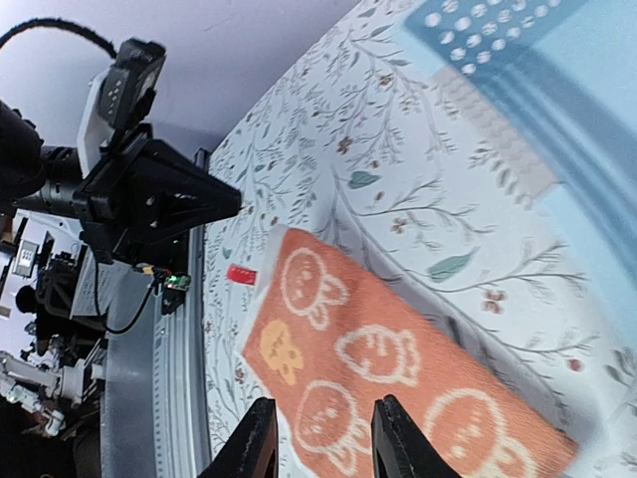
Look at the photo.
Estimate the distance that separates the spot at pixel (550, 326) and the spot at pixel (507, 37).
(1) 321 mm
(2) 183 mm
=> 2
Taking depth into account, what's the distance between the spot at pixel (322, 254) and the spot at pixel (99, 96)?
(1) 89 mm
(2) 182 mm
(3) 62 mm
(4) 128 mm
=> 2
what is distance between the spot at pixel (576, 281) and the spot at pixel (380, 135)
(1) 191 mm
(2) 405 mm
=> 1
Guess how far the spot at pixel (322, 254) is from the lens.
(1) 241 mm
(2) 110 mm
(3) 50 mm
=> 1
